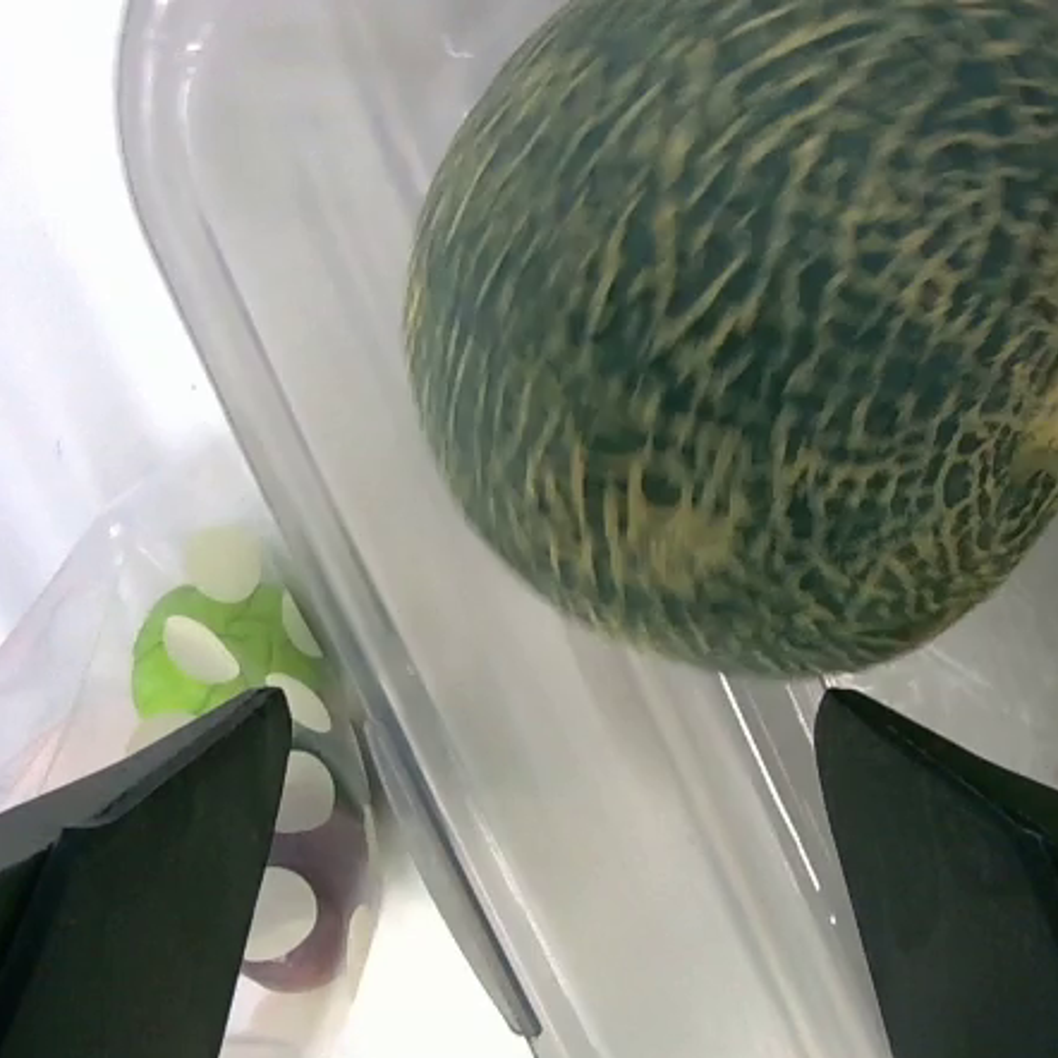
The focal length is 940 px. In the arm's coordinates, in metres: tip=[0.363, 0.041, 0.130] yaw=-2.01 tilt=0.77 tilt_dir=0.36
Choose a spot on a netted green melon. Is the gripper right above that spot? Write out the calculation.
Netted green melon: at (776, 276)
Where the gripper would land: (815, 523)
Offset right in the picture ≈ 0.032 m (measured in the arm's xy plane; from this camera angle, the point appears left of the landing spot)
Offset up in the picture ≈ 0.065 m
Picture right, in the arm's axes = (cos(yaw), sin(yaw)) = (cos(-2.01), sin(-2.01)) = (-0.425, -0.905)
Picture up, in the arm's axes = (-sin(yaw), cos(yaw)) = (0.905, -0.425)
Move = offset right × picture right + offset up × picture up = 0.032 × (-0.425, -0.905) + 0.065 × (0.905, -0.425) = (0.045, -0.057) m
New position = tip + move = (0.363, 0.041) + (0.045, -0.057) = (0.408, -0.016) m
Distance to move = √(0.045² + (-0.057)²) = 0.073 m
Lined up (within 0.02 m)? 0.073 ≥ 0.02, so no
